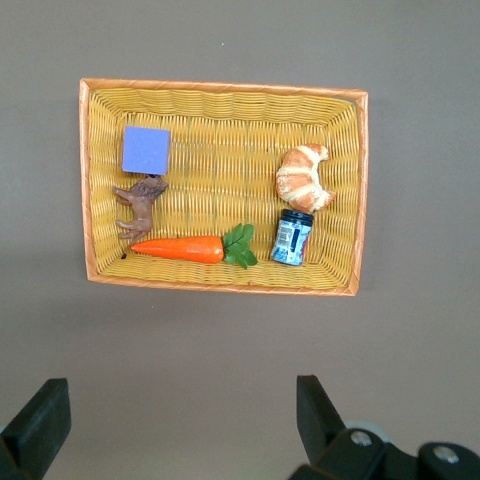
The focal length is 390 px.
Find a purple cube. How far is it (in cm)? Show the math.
Location: (146, 149)
Edge pixels: (122, 148), (168, 152)
Size in the image = sqrt((168 - 122)^2 + (152 - 148)^2) = 46 px
Physical size: about 6.4 cm
Distance from the camera = focal length * physical size / size in the image = 390 * 6.4 / 46 = 54.3 cm
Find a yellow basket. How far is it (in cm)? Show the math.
Location: (223, 285)
Edge pixels: (82, 181), (366, 193)
Size in the image = sqrt((366 - 82)^2 + (193 - 181)^2) = 284 px
Physical size: about 39.8 cm
Distance from the camera = focal length * physical size / size in the image = 390 * 39.8 / 284 = 54.7 cm
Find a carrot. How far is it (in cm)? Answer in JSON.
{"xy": [179, 249], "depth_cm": 58.8}
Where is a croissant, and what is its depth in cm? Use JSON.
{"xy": [303, 177], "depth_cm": 55.1}
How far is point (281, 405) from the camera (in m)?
0.64
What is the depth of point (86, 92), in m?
0.52
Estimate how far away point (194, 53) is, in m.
0.58
